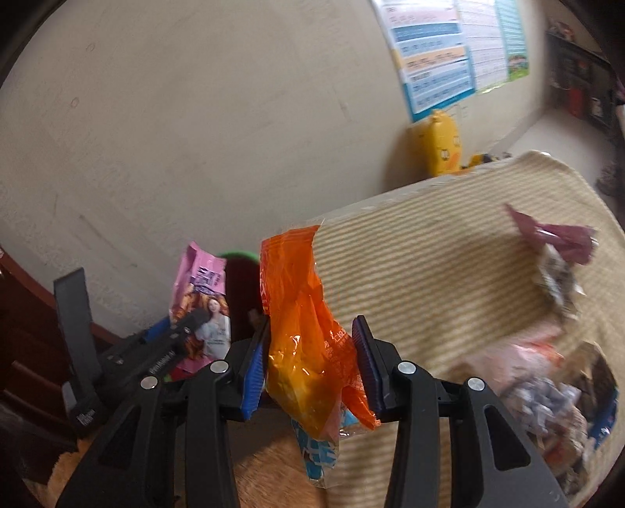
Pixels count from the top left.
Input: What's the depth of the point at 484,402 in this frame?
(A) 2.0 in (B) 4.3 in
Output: A
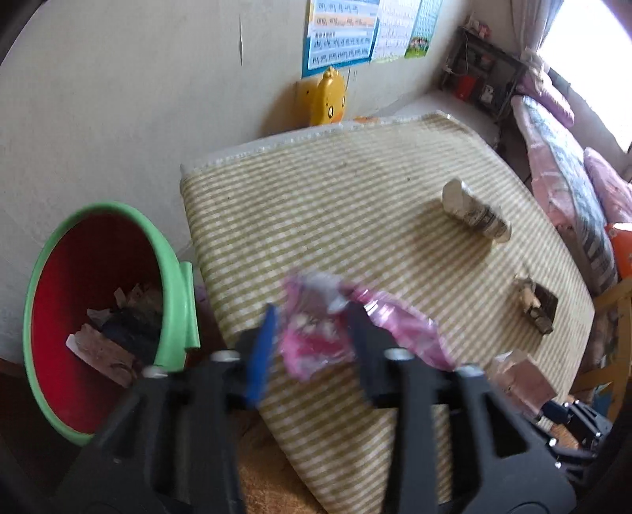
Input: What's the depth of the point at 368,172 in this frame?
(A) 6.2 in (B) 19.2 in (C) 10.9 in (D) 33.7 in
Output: C
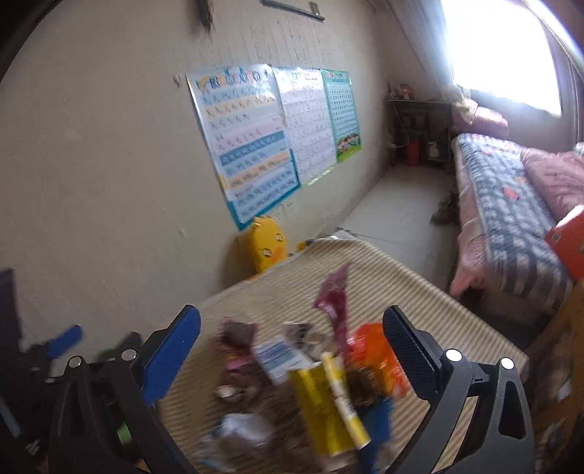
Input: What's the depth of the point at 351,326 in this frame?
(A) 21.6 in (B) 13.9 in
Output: B
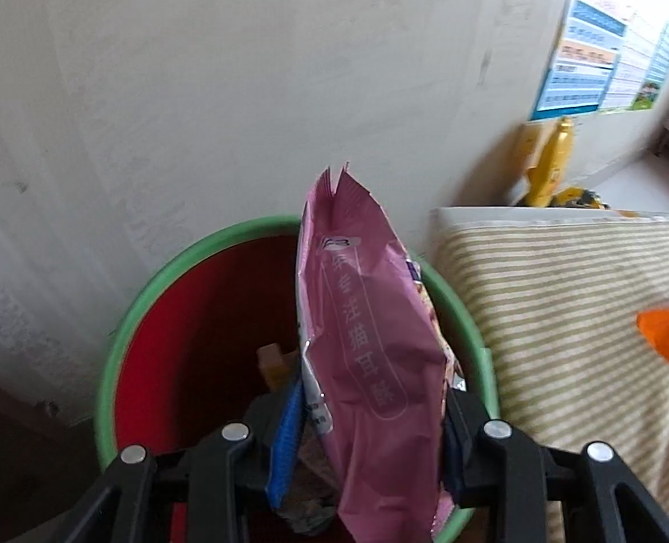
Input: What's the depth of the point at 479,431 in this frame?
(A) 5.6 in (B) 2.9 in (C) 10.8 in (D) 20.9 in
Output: B
